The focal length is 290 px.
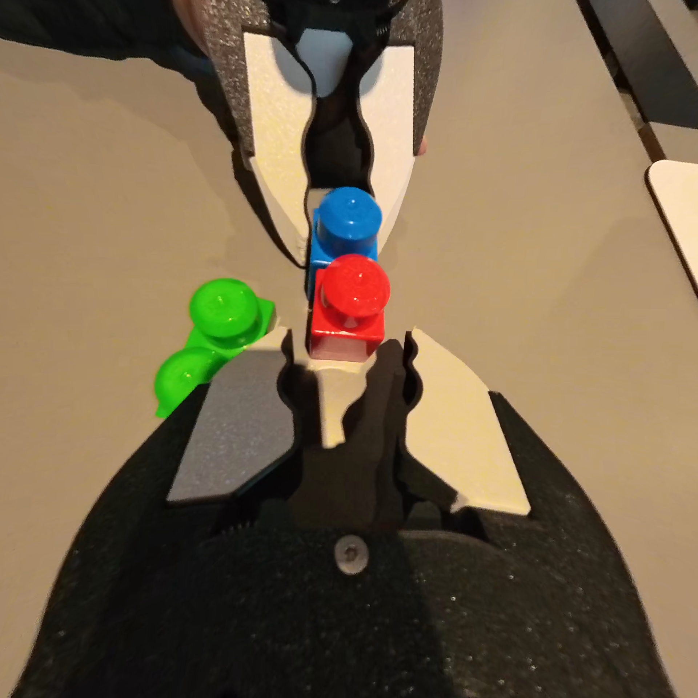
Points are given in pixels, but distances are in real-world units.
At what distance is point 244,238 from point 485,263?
154 millimetres

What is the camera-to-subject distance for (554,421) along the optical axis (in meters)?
0.168

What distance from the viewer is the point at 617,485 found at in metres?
0.162

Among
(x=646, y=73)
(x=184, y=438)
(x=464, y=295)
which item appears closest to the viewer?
(x=184, y=438)

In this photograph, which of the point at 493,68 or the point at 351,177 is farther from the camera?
the point at 493,68

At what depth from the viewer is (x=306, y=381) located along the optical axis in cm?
15.2

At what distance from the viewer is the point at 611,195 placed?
23.7 centimetres

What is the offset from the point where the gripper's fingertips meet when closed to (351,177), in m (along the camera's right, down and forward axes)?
(0.002, -0.106, 0.056)

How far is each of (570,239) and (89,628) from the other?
0.290 metres

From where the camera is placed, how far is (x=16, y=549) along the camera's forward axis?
113mm

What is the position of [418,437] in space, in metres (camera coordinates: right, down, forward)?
(0.017, 0.022, 0.073)

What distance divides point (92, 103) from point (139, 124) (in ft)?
0.102

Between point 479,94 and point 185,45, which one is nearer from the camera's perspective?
point 185,45

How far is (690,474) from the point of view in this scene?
0.559 ft

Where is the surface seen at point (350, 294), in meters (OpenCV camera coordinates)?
(0.000, -0.021, 0.111)

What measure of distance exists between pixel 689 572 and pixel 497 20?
46.4cm

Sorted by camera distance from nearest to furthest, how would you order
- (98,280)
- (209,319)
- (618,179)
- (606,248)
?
(209,319)
(98,280)
(606,248)
(618,179)

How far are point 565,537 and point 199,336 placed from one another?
0.136 m

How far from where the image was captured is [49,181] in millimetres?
162

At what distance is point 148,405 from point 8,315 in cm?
8.0

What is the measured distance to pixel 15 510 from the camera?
0.384 ft

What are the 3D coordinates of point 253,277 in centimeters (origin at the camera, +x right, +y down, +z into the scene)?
(-5.4, -4.0, 16.5)

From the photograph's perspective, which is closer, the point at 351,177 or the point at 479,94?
the point at 351,177

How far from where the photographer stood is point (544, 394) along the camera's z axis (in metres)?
0.172

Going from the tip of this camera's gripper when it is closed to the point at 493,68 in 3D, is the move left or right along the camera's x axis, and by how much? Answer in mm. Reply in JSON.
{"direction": "right", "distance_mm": 131}

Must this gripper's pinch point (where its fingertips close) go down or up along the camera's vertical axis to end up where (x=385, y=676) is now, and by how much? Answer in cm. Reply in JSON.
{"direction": "down", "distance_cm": 5.2}

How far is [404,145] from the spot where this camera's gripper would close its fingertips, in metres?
0.094
